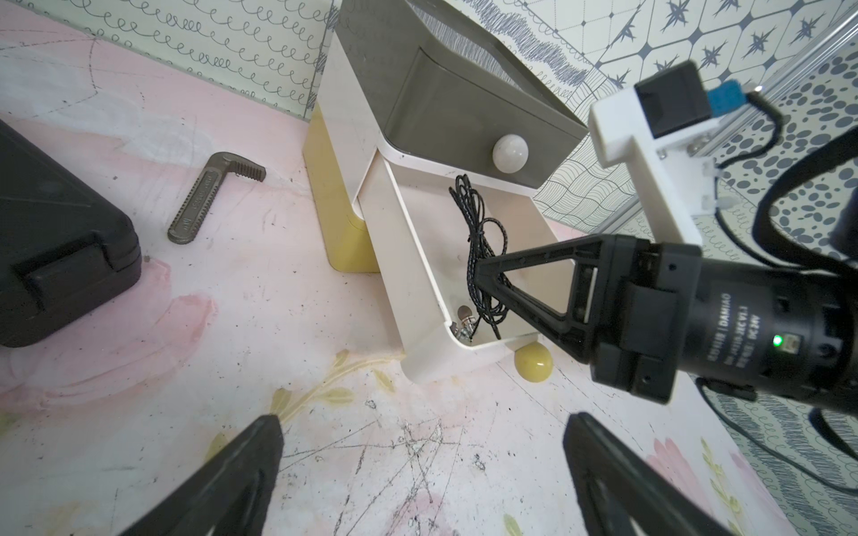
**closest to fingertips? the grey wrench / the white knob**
the white knob

